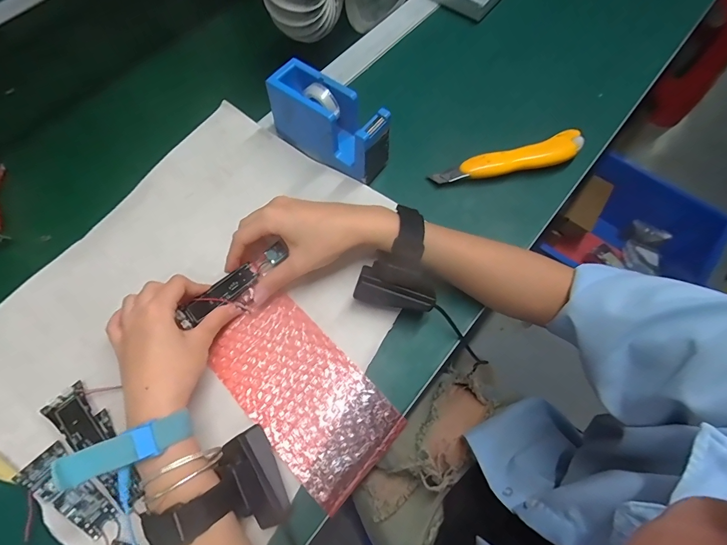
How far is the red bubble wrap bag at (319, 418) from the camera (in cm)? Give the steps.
Edge pixels: (234, 320), (369, 472)
True size across the view ≈ 18.1 cm
Size in the image = √((369 - 234)² + (472 - 320)²) = 203 px
Focal length ≈ 370 px
Depth = focal length × true size / size in the image = 370 × 18.1 / 203 = 33.0 cm
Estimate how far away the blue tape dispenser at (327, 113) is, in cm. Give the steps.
Edge pixels: (266, 86), (388, 155)
True size across the view ≈ 15.1 cm
Size in the image = √((388 - 266)² + (155 - 86)²) = 140 px
Depth = focal length × true size / size in the image = 370 × 15.1 / 140 = 39.9 cm
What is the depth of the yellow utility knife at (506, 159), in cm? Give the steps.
Edge pixels: (433, 182), (583, 140)
True size across the view ≈ 17.5 cm
Size in the image = √((583 - 433)² + (182 - 140)²) = 156 px
Depth = focal length × true size / size in the image = 370 × 17.5 / 156 = 41.5 cm
